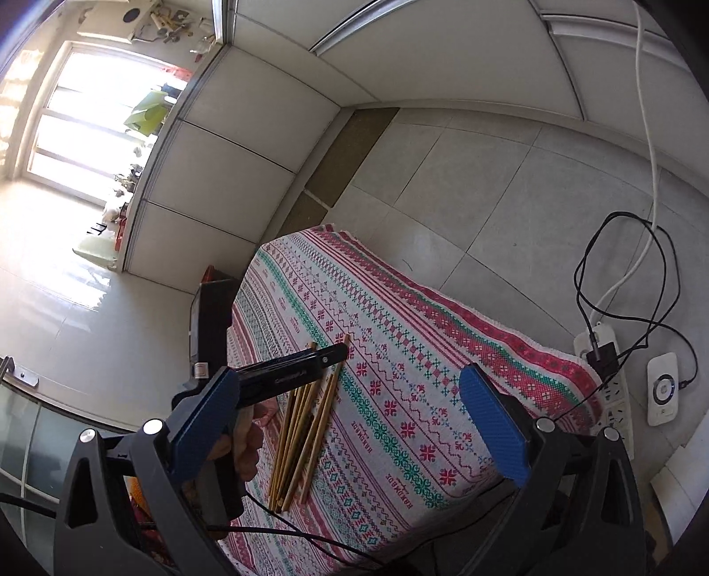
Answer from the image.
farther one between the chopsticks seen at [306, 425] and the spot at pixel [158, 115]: the spot at pixel [158, 115]
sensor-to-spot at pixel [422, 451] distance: 19.7 cm
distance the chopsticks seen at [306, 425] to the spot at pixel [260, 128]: 120.4 cm
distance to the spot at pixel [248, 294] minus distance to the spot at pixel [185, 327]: -46.3 cm
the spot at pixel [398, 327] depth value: 25.9 cm
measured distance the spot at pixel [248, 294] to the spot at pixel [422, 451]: 54.3 cm
